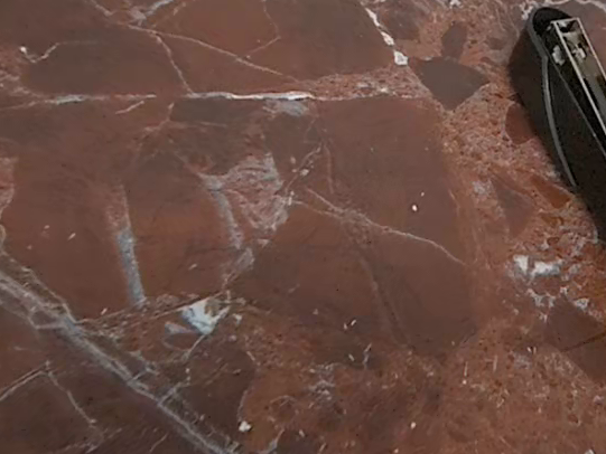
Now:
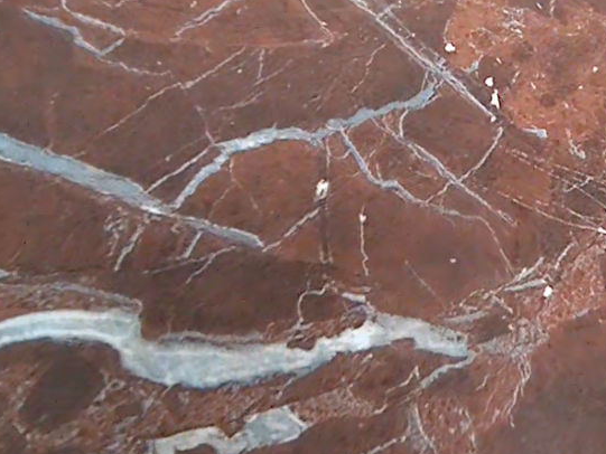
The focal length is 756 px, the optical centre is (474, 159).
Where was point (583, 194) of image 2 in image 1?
out of view
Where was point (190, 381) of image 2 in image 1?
out of view
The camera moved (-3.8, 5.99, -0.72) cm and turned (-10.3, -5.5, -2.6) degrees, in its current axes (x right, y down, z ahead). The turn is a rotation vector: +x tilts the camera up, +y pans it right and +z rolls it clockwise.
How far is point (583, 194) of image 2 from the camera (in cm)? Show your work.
Match in image 1: out of view, so can't triangulate
Depth by eye ≈ 22.8 cm
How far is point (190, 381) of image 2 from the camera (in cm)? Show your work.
Match in image 1: out of view, so can't triangulate
Depth by eye ≈ 18.0 cm
